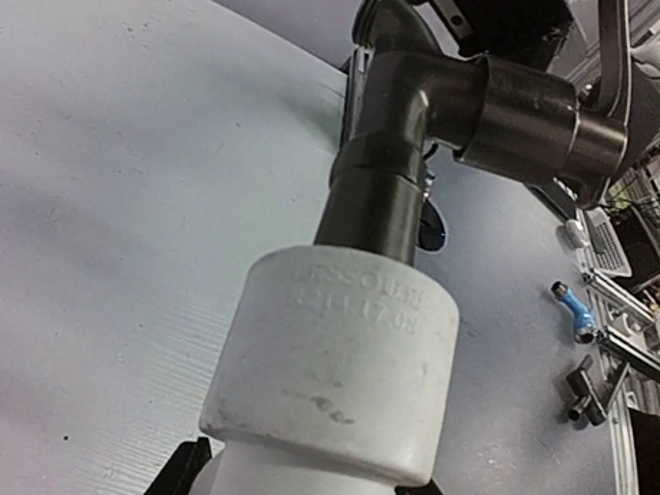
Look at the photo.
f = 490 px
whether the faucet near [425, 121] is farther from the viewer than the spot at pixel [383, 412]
Yes.
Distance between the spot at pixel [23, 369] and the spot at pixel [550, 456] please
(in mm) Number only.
576
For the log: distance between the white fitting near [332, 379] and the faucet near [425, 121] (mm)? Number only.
69
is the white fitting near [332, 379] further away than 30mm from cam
Yes.
